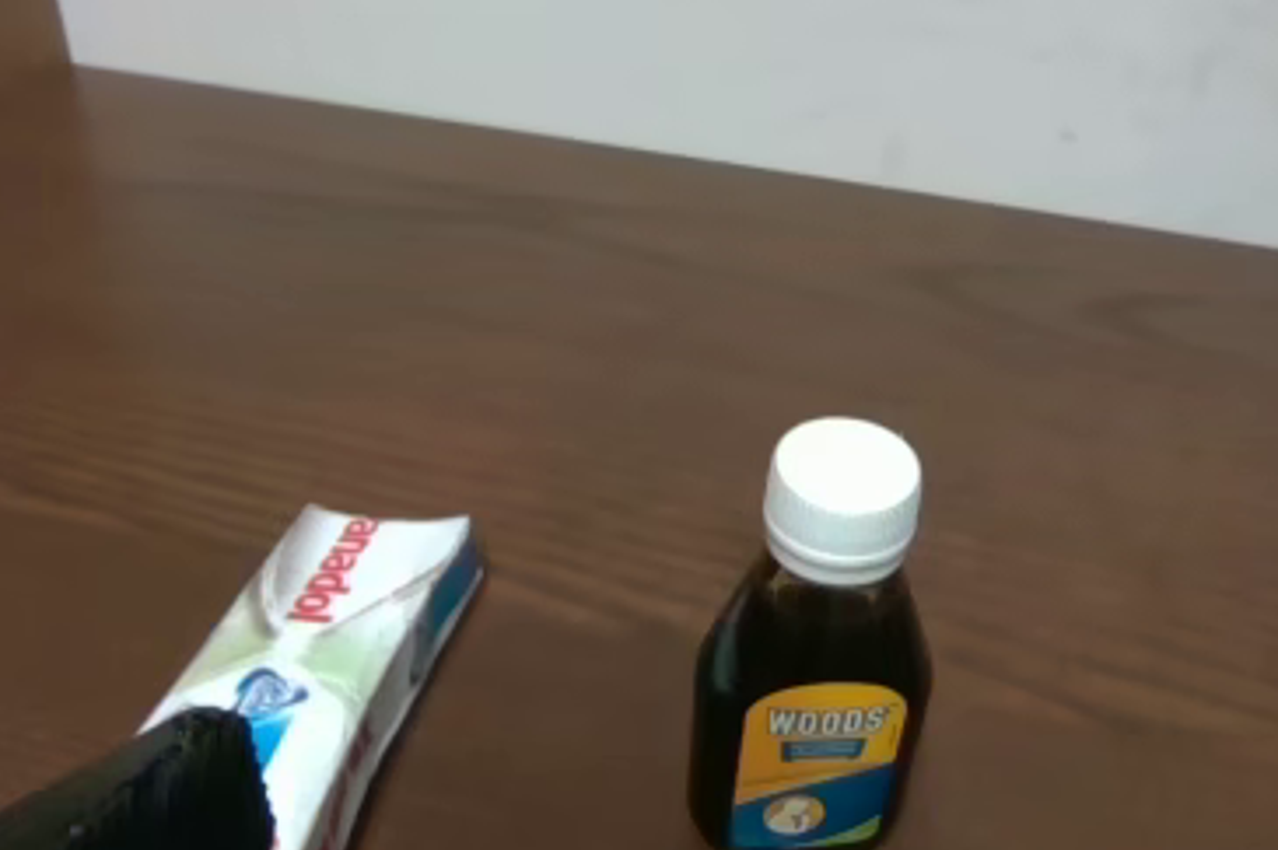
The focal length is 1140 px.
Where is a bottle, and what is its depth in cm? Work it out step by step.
Pixel: (817, 669)
Edge pixels: (708, 633), (925, 650)
Size in pixels = √((925 − 708)² + (650 − 633)²) = 218 px
Real size ≈ 4.6 cm
Distance = focal length × real size ÷ size in pixels = 1140 × 4.6 ÷ 218 = 24.1 cm
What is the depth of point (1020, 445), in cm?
42.1
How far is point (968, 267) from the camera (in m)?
0.541
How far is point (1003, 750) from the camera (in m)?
0.303
